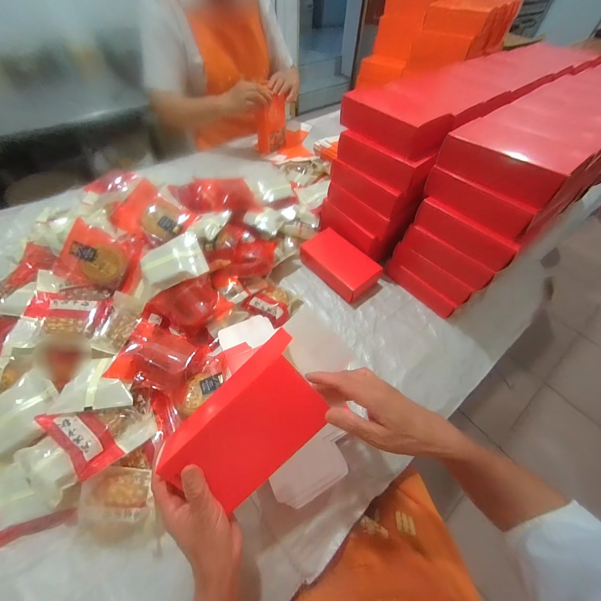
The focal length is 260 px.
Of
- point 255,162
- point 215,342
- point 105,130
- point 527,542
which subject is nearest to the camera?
point 527,542

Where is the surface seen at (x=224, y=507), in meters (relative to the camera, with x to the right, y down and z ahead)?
(-0.080, 0.218, 0.276)

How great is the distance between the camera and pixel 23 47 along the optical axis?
1.551 m

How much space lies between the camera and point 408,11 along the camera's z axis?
2.963ft

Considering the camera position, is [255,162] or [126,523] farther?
[255,162]

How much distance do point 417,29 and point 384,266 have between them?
0.917 m

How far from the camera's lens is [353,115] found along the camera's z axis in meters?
0.479

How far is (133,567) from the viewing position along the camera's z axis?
31.7 centimetres

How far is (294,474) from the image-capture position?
0.367 metres

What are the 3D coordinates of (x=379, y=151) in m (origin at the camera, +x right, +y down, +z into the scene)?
(0.146, -0.275, 0.482)

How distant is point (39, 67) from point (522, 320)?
9.113 feet

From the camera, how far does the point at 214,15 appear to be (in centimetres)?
77.5

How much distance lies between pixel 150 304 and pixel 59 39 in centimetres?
233.2

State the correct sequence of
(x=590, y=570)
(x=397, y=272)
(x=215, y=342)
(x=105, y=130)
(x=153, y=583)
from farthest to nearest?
(x=105, y=130), (x=397, y=272), (x=215, y=342), (x=153, y=583), (x=590, y=570)

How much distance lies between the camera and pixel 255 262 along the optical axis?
1.798 feet

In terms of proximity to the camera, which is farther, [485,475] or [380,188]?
[380,188]

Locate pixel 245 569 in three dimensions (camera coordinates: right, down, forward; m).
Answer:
(-0.070, 0.343, 0.333)

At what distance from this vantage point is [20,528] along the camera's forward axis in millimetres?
333

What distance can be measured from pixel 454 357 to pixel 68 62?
8.908 feet

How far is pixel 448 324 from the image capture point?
545 millimetres

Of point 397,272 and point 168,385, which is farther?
point 397,272

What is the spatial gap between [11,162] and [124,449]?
163.1 centimetres

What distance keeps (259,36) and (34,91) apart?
177.5cm
